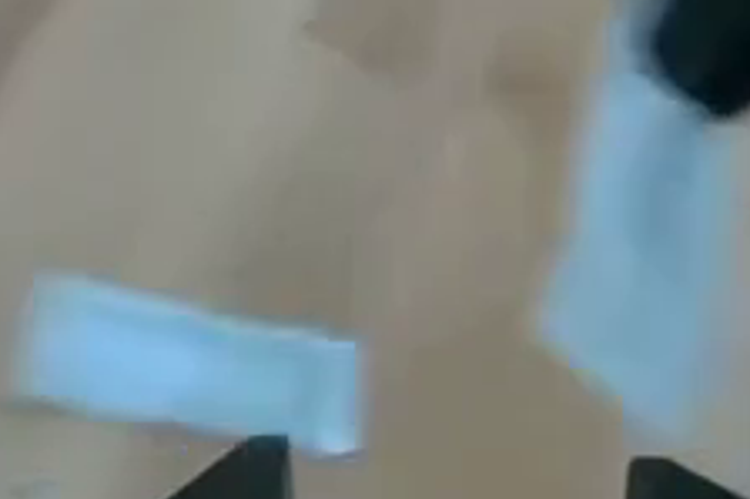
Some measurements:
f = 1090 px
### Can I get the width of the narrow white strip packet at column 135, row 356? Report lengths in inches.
roughly 0.8 in

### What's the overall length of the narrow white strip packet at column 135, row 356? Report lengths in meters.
roughly 0.063 m

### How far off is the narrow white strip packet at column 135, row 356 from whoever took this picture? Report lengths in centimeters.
roughly 18.7 cm

